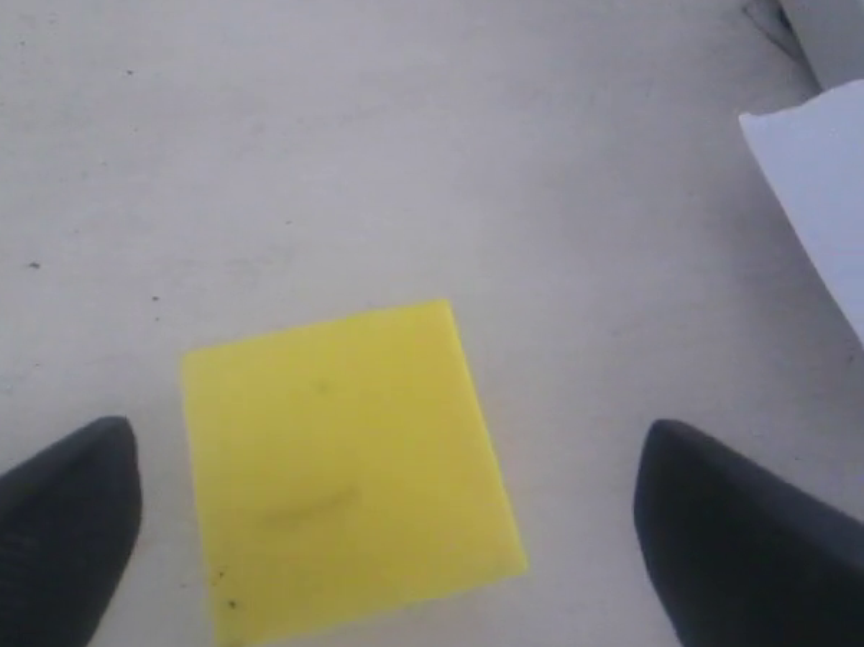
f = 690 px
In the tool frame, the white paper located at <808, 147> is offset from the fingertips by 13.3 cm right, 4.1 cm up and 11.9 cm forward.
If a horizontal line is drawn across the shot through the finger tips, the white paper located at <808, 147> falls above it.
